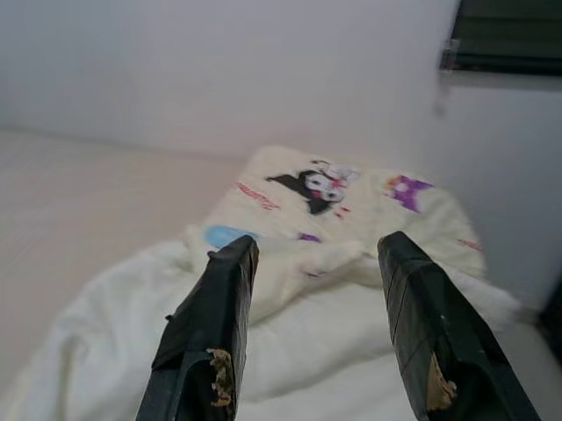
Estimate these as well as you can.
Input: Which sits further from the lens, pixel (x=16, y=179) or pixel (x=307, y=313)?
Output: Comparing pixel (x=16, y=179) and pixel (x=307, y=313), the more distant object is pixel (x=16, y=179).
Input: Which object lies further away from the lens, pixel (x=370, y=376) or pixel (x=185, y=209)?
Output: Between pixel (x=370, y=376) and pixel (x=185, y=209), the one lying at greater depth is pixel (x=185, y=209).
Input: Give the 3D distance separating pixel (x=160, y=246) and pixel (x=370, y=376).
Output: Pixel (x=370, y=376) lies at a distance from pixel (x=160, y=246) of about 15 in.
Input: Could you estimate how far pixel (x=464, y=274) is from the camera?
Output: The distance from the camera to pixel (x=464, y=274) is 22 in.
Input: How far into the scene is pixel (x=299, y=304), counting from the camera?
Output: In camera coordinates, pixel (x=299, y=304) has a depth of 21 in.
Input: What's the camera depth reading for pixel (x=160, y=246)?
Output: Pixel (x=160, y=246) is at a depth of 23 in.
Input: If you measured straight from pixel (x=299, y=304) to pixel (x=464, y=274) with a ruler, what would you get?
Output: Measured point to point, pixel (x=299, y=304) and pixel (x=464, y=274) are 10 in apart.
